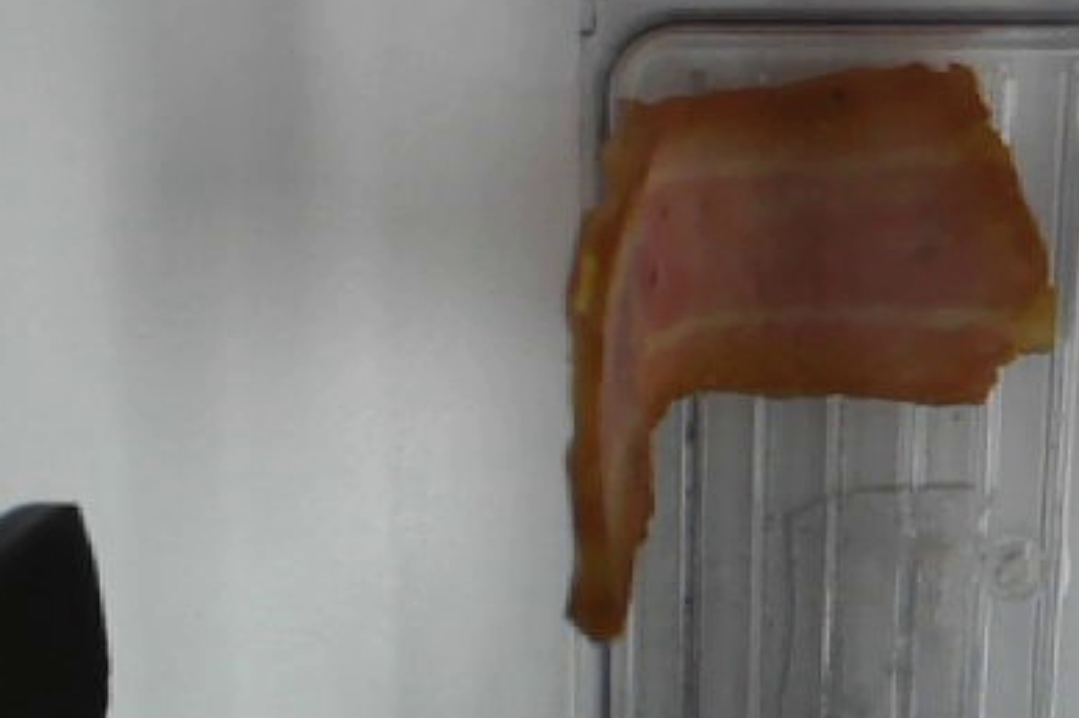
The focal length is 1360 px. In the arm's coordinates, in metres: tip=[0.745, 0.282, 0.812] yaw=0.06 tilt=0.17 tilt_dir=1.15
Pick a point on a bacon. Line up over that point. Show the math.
Bacon: at (825, 237)
Going straight down, the gripper lands at: (642, 592)
Error right in the image ≈ 0.033 m
Error up in the image ≈ 0.015 m
Image right, in the arm's axes = (cos(yaw), sin(yaw)) = (cos(0.06), sin(0.06)) = (0.998, 0.060)
Image up, in the arm's axes = (-sin(yaw), cos(yaw)) = (-0.060, 0.998)
Move = error right × image right + error up × image up = 0.033 × (0.998, 0.060) + 0.015 × (-0.060, 0.998) = (0.032, 0.017) m
New position = tip + move = (0.745, 0.282) + (0.032, 0.017) = (0.777, 0.299) m
Distance to move = √(0.032² + 0.017²) = 0.036 m
Lined up to begin with (within 0.02 m)? 0.036 ≥ 0.02, so no
